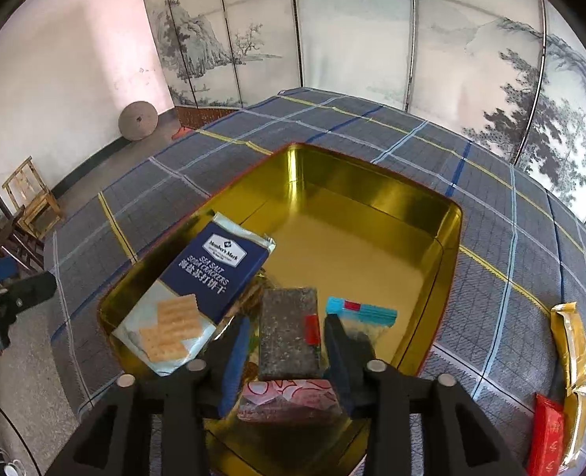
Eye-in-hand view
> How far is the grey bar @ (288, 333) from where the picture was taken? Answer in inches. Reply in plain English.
The grey bar @ (288, 333) has a depth from the camera of 5.0 in.
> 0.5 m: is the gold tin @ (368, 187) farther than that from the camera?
No.
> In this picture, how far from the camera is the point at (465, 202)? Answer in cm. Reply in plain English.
The depth of the point at (465, 202) is 24.1 cm.
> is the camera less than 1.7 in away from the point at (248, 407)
No.
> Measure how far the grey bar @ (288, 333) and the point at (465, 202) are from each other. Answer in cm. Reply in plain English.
The direct distance between the grey bar @ (288, 333) and the point at (465, 202) works out to 26.4 cm.
